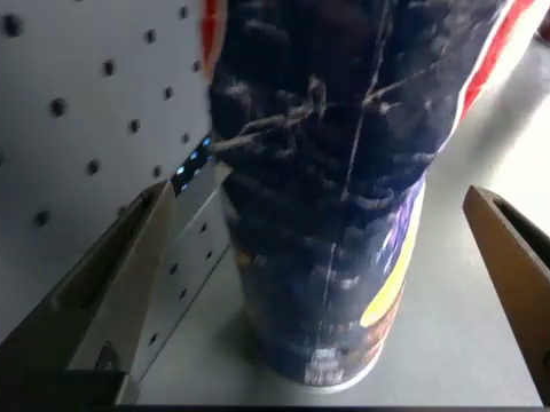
<question>hey which is further back, the surface at column 543, row 166 or the surface at column 190, row 58
Return JSON.</question>
<answer>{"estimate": "surface at column 543, row 166"}</answer>
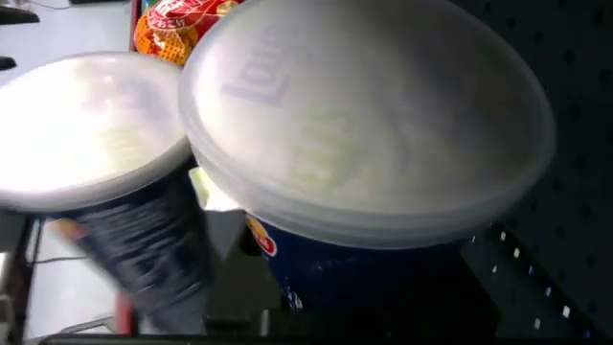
<question>hey which is further back, the surface at column 535, row 287 or the surface at column 603, row 75
Return JSON.</question>
<answer>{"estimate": "surface at column 535, row 287"}</answer>
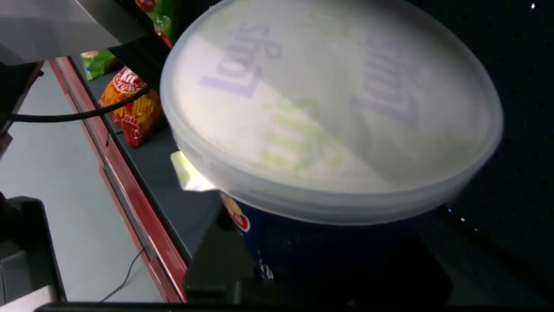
<question>hey which is further back, the surface at column 91, row 170 or the surface at column 114, row 234
Return JSON.</question>
<answer>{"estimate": "surface at column 91, row 170"}</answer>
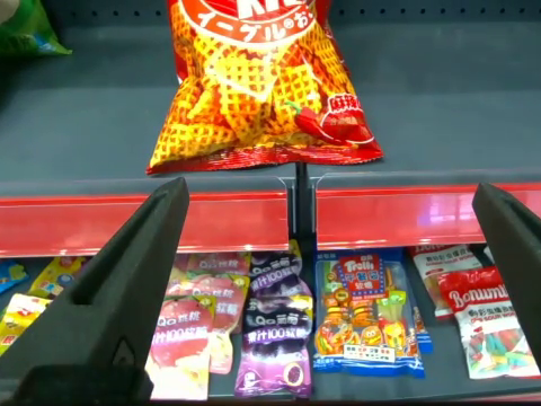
<question>hey which is further back, the surface at column 294, row 76 or the surface at column 452, row 81
Return JSON.</question>
<answer>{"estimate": "surface at column 452, row 81"}</answer>
